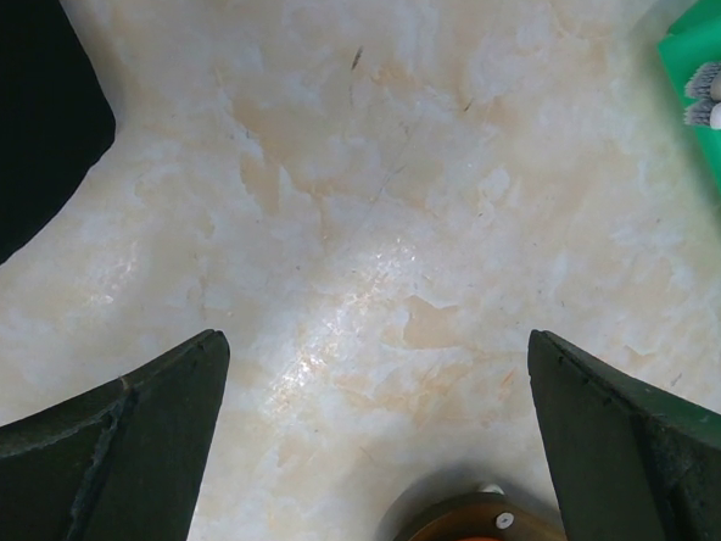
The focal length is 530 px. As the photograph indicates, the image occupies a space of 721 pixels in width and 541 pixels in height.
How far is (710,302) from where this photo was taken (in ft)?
1.064

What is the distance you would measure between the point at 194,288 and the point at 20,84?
0.329ft

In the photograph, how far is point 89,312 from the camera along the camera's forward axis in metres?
0.229

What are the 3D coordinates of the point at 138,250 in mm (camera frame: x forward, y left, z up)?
(226, 95, 8)

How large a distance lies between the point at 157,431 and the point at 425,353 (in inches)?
7.60

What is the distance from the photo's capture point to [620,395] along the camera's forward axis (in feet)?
0.306

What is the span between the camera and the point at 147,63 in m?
0.204

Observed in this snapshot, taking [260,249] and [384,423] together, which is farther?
[384,423]

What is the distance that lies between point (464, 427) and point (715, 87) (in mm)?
210

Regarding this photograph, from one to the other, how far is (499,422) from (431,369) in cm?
6.3

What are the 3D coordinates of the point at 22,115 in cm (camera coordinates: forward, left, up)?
(17.8, 11.3, 5.2)

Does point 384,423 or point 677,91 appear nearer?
point 677,91

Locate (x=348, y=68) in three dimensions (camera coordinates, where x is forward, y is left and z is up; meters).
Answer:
(0.223, 0.005, 0.085)

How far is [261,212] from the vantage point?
9.20 inches

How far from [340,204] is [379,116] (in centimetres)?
4.2

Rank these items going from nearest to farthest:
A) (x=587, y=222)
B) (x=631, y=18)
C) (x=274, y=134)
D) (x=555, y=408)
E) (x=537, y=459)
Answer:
(x=555, y=408) → (x=274, y=134) → (x=631, y=18) → (x=587, y=222) → (x=537, y=459)

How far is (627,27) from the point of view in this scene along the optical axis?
0.249m

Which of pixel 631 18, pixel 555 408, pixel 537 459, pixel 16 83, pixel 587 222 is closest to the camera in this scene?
pixel 555 408

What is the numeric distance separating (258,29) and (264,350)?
142mm

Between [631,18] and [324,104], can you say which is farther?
[631,18]

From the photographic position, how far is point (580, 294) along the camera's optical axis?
11.62 inches

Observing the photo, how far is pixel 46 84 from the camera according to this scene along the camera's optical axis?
0.591 feet

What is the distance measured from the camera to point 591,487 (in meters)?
0.104
